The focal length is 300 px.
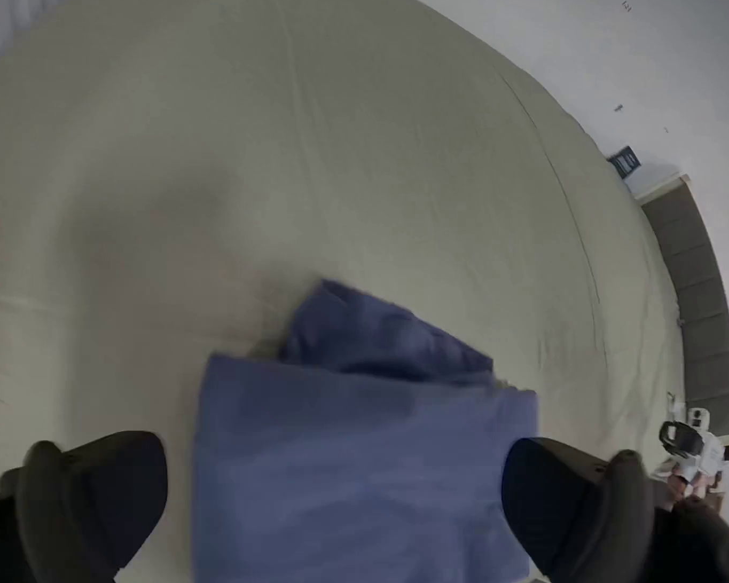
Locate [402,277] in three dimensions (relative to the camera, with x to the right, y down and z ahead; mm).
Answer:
(27, -10, 212)

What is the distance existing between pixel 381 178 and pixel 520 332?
0.187m

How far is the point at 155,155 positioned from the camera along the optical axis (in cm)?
15.2

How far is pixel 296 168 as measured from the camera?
0.197 metres

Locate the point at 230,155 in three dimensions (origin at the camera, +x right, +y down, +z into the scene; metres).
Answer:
(-0.088, -0.092, 0.176)

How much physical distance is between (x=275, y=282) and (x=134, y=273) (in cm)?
8.2

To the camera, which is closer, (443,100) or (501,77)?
(443,100)

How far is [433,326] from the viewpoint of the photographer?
0.701 ft

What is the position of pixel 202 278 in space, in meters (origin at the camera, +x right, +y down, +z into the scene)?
(-0.089, -0.008, 0.151)

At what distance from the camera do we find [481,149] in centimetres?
32.4

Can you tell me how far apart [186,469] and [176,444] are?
0.014 m

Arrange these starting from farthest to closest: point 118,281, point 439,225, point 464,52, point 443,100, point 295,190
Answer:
point 464,52 > point 443,100 > point 439,225 > point 295,190 > point 118,281

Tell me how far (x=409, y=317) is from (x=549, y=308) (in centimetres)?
19.7

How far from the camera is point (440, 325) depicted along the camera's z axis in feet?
0.710

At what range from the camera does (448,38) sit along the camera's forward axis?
1.481 ft

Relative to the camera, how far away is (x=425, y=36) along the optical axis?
1.307 ft

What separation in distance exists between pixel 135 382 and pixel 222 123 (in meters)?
0.179

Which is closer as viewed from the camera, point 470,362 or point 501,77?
point 470,362

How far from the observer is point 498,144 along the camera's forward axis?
352 mm

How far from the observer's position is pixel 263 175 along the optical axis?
184 millimetres

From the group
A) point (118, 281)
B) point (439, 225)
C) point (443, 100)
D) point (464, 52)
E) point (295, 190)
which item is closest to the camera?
point (118, 281)

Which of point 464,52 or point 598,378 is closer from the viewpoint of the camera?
point 598,378

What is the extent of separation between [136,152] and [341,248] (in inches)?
6.07
